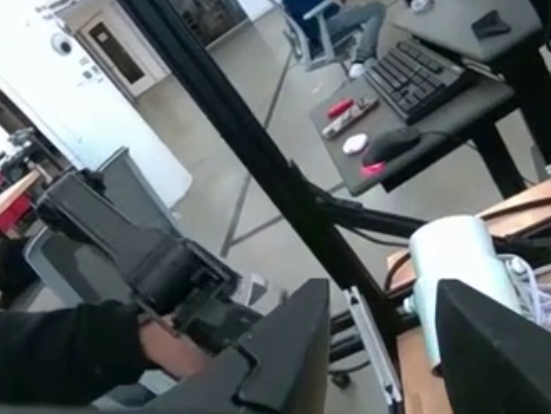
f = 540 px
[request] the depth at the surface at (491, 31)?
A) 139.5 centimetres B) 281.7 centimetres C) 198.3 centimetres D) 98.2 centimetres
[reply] D
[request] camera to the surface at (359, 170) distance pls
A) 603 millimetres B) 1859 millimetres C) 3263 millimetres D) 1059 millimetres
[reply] D
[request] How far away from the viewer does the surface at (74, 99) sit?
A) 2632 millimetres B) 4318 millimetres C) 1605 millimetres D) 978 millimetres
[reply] B
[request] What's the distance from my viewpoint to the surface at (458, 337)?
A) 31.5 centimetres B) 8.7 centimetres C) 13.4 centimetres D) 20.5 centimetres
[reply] B
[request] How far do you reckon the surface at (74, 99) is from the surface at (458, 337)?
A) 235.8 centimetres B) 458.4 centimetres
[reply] B
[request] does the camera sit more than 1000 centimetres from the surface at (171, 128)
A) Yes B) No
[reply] B
